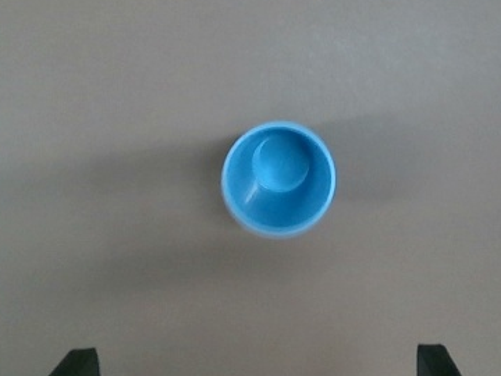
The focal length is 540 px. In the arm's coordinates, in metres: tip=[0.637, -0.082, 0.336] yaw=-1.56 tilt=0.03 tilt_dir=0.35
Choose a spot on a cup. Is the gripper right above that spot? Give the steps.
Cup: pixel (279, 178)
Where the gripper would land: (282, 197)
Error right in the picture ≈ -0.003 m
Error up in the picture ≈ 0.014 m
Picture right, in the arm's axes = (cos(yaw), sin(yaw)) = (cos(-1.56), sin(-1.56)) = (0.011, -1.000)
Picture up, in the arm's axes = (-sin(yaw), cos(yaw)) = (1.000, 0.011)
Move = error right × picture right + error up × picture up = -0.003 × (0.011, -1.000) + 0.014 × (1.000, 0.011) = (0.014, 0.003) m
Target = tip + move = (0.637, -0.082) + (0.014, 0.003) = (0.651, -0.079) m
Distance to move = √(0.014² + 0.003²) = 0.014 m
Lined up (within 0.02 m)? 0.014 < 0.02, so yes
